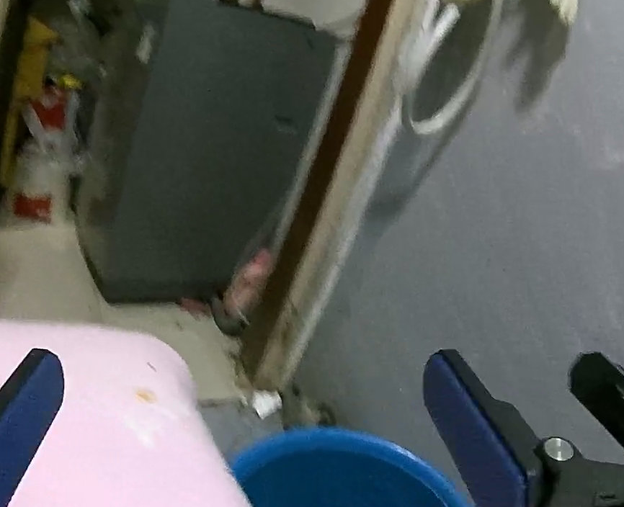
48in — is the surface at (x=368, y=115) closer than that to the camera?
Yep.
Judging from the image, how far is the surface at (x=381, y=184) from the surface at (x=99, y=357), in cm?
I get 72.0cm.
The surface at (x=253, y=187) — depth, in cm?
Maybe 119.4cm.
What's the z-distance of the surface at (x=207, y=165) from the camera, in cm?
Around 108.1cm.
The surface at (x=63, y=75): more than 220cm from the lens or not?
Nope.
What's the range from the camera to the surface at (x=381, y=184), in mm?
Maybe 912mm.
